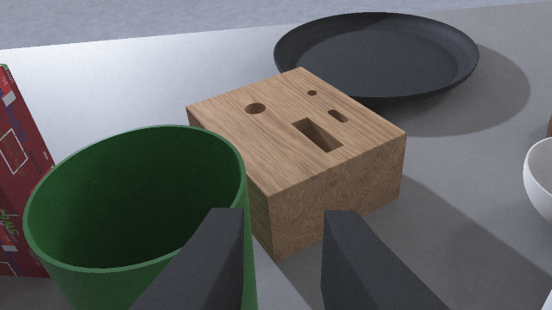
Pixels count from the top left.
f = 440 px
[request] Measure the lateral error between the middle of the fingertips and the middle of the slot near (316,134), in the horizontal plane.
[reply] 18 cm
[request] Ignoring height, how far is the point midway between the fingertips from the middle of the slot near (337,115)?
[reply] 21 cm
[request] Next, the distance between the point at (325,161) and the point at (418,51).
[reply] 32 cm
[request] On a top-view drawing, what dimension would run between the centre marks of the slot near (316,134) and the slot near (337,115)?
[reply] 3 cm
